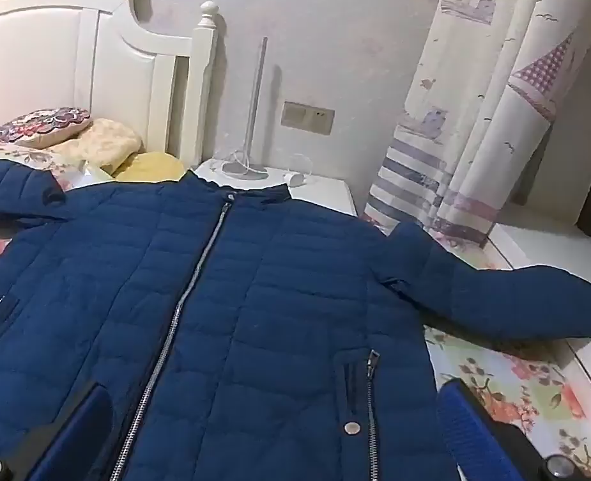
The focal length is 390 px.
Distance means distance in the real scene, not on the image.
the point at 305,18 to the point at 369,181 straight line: 623 millimetres.
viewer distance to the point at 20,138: 915 millimetres.
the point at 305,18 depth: 1152 millimetres.
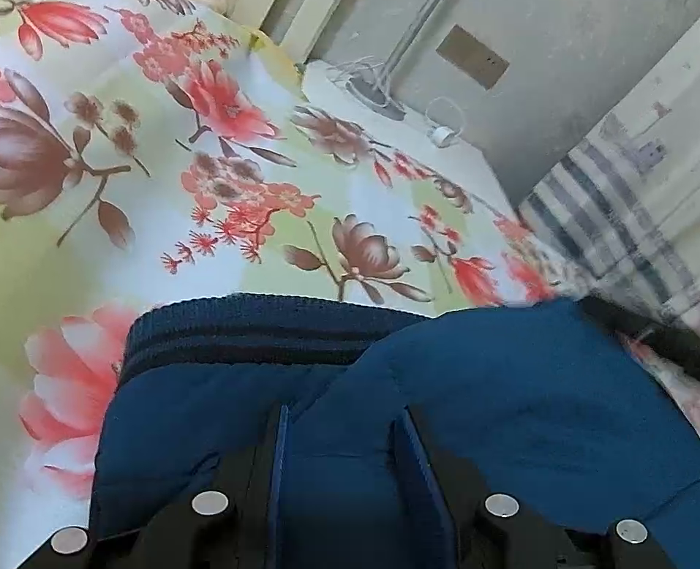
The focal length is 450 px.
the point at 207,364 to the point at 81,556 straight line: 68 millimetres.
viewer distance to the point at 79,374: 121 millimetres.
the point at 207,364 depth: 118 millimetres.
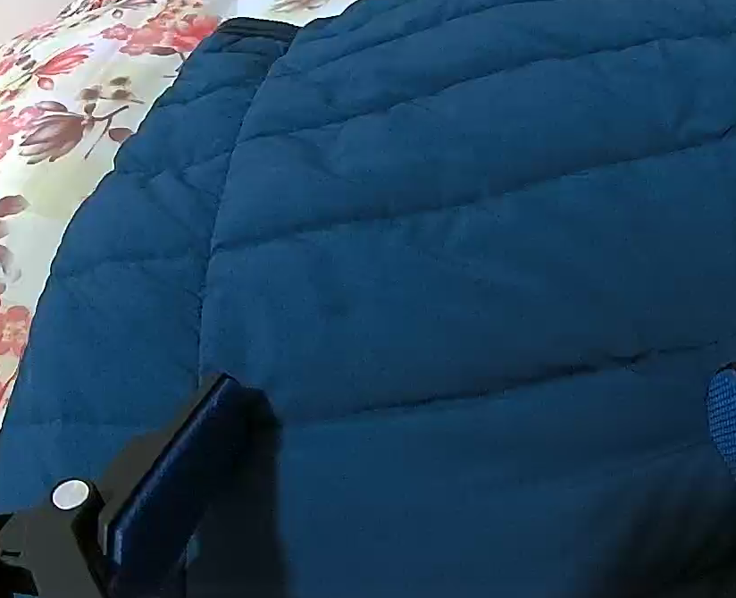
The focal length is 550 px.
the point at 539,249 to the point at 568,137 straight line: 35 millimetres.
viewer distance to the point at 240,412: 115 millimetres.
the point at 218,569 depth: 98 millimetres.
